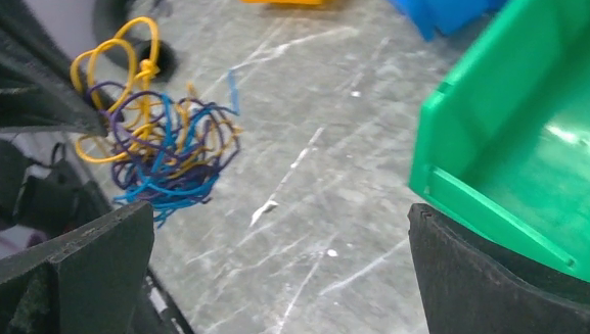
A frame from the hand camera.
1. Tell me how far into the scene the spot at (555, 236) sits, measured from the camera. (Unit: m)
Close to 0.267 metres.
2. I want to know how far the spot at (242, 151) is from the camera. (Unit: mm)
446 millimetres.
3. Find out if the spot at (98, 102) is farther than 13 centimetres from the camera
yes
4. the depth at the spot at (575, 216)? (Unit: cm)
Close to 26.5 centimetres.
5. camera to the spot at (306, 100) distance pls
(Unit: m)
Close to 0.425 metres.
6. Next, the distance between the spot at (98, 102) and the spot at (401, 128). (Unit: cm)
approx 23.1 centimetres
